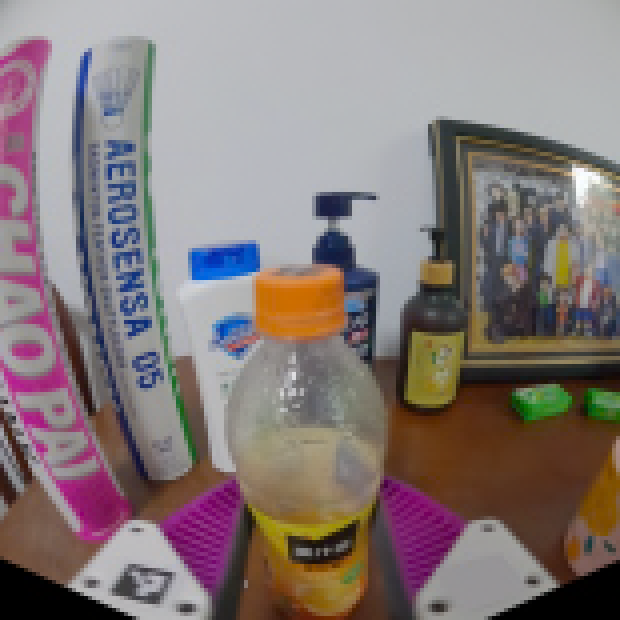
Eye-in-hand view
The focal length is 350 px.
I want to know how far the blue lid near (226, 262) is from pixel (550, 514). Answer in a sentence. Answer: distance from the blue lid near (226, 262) to pixel (550, 514) is roughly 34.3 cm
Point to a yellow label. Answer: (438, 338)
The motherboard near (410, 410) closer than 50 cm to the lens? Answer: I'd need a view that shows the motherboard, and this one doesn't.
Point to the orange screw cap, then give the depth in centimeters. Answer: (302, 306), 9.6 cm
